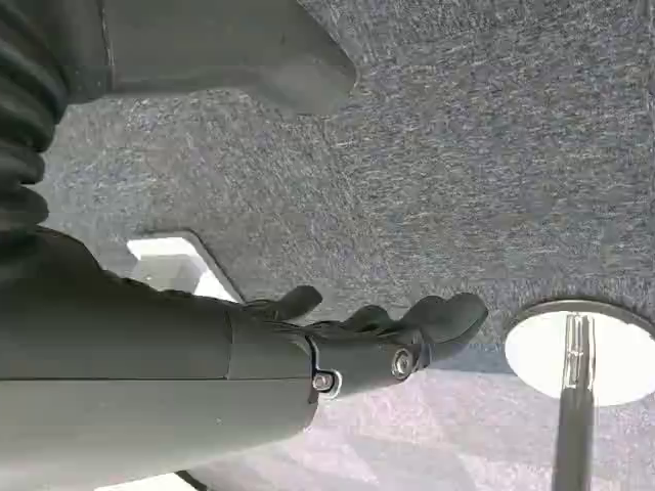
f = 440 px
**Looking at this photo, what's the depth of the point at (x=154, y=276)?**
Roughly 1.197 m from the viewpoint.

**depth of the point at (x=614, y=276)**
It's roughly 0.747 m from the lens.

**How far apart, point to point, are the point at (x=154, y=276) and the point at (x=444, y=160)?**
Estimated: 0.829 m.

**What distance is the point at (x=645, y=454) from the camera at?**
Its depth is about 1.043 m.

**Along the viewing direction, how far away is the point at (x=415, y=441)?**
Depth: 1.478 m.

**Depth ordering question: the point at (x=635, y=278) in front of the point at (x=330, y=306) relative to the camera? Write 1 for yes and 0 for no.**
1

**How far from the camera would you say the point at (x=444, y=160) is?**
Approximately 0.733 m.

